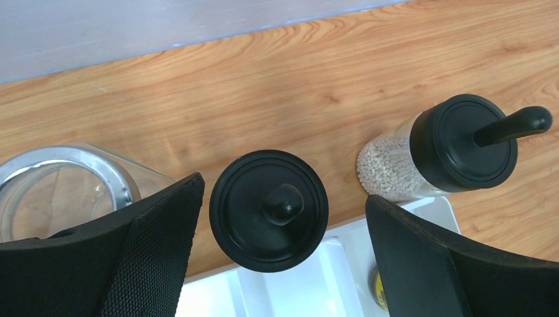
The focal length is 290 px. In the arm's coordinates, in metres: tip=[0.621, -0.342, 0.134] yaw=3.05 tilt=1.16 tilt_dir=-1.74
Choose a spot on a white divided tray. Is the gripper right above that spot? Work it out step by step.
White divided tray: at (321, 288)
Where the gripper would land: (283, 196)
Error right in the picture ≈ 0.053 m
Error up in the picture ≈ -0.059 m
Picture right, in the arm's axes = (cos(yaw), sin(yaw)) = (cos(3.05), sin(3.05)) = (-0.996, 0.091)
Picture up, in the arm's axes = (-sin(yaw), cos(yaw)) = (-0.091, -0.996)
Move = error right * picture right + error up * picture up = 0.053 * (-0.996, 0.091) + (-0.059) * (-0.091, -0.996) = (-0.047, 0.064) m
Target = tip + move = (0.621, -0.342) + (-0.047, 0.064) = (0.574, -0.278) m
Distance to move = sqrt((-0.047)^2 + 0.064^2) = 0.079 m
Lined up (within 0.02 m)? 0.079 >= 0.02, so no
